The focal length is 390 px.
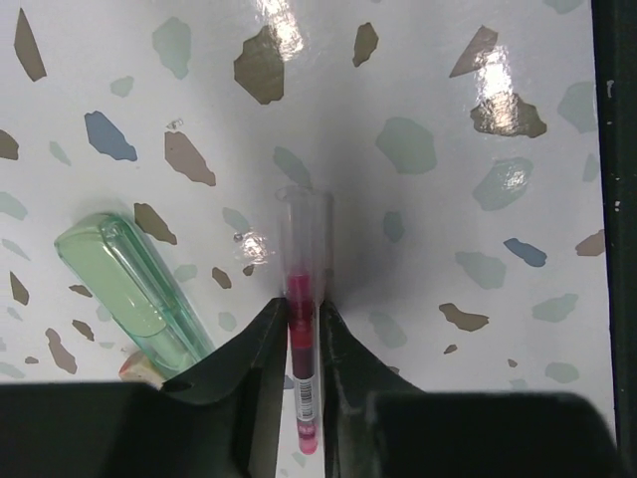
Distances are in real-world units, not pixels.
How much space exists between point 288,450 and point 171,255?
0.429 feet

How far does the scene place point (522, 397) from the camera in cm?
3.3

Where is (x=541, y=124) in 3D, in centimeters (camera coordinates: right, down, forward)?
(6.0, -3.2, 10.6)

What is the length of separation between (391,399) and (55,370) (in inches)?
8.85

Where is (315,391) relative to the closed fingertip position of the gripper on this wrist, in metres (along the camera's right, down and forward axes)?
(0.004, 0.037, 0.012)

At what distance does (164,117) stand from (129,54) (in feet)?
0.061

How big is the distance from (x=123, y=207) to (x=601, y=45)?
0.493 ft

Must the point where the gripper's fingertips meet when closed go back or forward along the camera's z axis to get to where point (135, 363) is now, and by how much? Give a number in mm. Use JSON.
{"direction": "forward", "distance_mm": 21}

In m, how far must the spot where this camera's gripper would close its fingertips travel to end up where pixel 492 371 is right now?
0.083

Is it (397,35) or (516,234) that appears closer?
(397,35)

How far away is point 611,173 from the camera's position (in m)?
0.109

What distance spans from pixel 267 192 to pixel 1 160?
0.094 m

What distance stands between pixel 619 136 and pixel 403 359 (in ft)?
0.352

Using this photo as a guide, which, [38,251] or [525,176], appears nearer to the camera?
[525,176]

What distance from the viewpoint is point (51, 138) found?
0.127m

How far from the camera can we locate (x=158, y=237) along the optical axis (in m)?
0.143

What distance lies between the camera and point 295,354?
0.486ft

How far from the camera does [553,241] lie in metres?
0.124

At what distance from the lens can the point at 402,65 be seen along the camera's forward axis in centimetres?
10.2

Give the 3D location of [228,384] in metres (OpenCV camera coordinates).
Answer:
(-0.018, 0.026, 0.070)

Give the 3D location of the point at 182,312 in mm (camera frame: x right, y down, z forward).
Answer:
(-58, 28, 157)

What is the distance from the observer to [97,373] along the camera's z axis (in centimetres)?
19.4

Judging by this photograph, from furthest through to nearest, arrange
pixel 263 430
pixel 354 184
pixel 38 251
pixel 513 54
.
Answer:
pixel 38 251 > pixel 354 184 > pixel 513 54 > pixel 263 430

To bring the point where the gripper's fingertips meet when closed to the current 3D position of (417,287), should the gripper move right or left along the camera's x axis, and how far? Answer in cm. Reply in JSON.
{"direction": "right", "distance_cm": 4.2}

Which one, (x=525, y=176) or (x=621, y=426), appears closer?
(x=525, y=176)

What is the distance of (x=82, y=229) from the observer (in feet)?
0.429

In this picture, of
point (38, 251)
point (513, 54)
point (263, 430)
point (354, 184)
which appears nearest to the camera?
point (263, 430)
